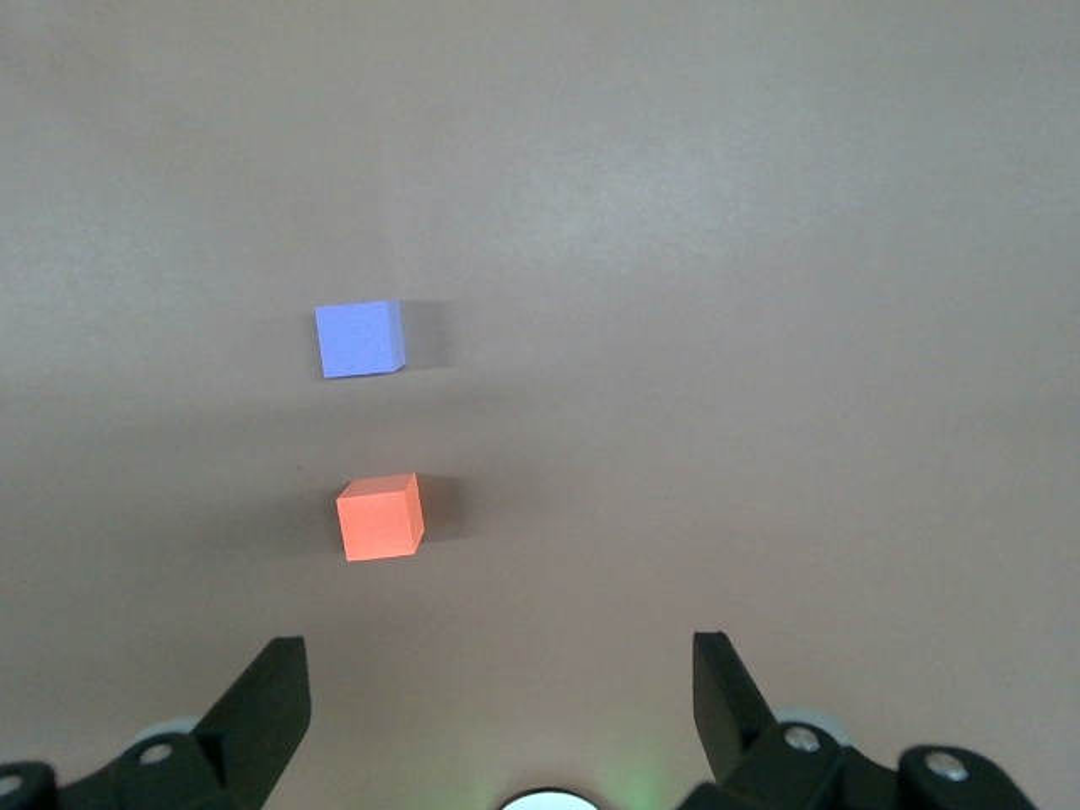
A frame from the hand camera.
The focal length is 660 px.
depth to the orange block seen at (380,515): 0.577 m
the purple block seen at (361,338) grip opening: 0.071 m
sensor-to-purple block seen at (361,338) distance: 0.550 m
